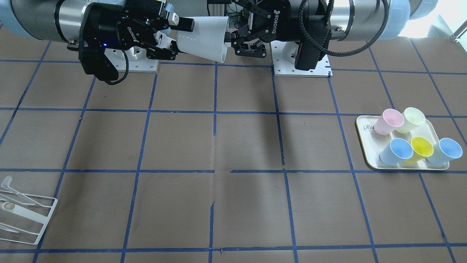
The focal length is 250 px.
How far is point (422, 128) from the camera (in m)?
0.968
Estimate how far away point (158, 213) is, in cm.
77.4
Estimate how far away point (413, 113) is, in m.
0.932
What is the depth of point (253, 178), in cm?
84.6
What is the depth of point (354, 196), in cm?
83.1
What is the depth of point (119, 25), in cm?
42.9
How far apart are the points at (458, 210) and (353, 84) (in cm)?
56.5
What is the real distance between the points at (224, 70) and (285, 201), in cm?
59.1
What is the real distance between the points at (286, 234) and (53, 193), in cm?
73.1
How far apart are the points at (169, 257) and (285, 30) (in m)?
0.654
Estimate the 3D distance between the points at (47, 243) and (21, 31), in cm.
58.2
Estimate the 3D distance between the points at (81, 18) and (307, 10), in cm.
36.6
